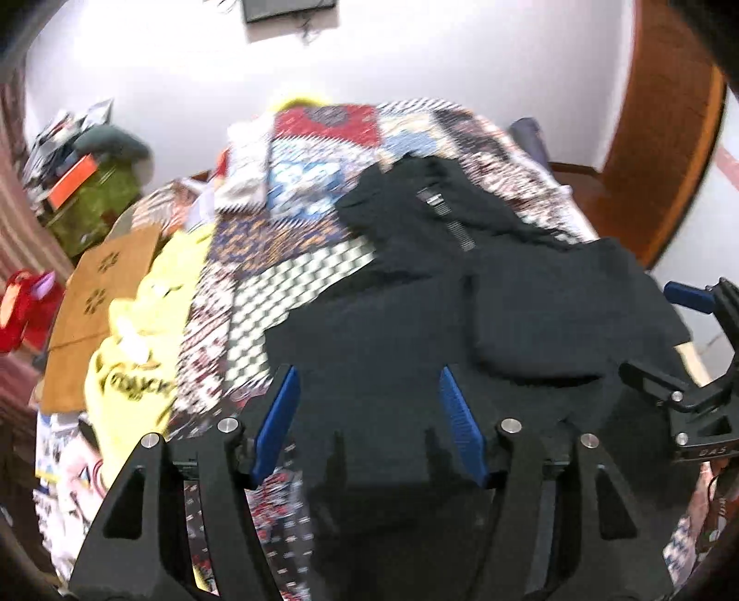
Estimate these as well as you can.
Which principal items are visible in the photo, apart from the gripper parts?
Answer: A dark garment, a patchwork bedspread, a yellow cloth item, a cardboard box, a curtain and a brown door.
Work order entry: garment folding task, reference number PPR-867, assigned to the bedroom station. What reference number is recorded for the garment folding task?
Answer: The recorded reference number is PPR-867.
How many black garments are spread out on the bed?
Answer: One.
which is nearer, the patchwork bedspread at (324, 153) or the spot at pixel (322, 506)
Answer in JSON.
Answer: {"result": "spot at pixel (322, 506)"}
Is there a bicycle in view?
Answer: No, there is not.
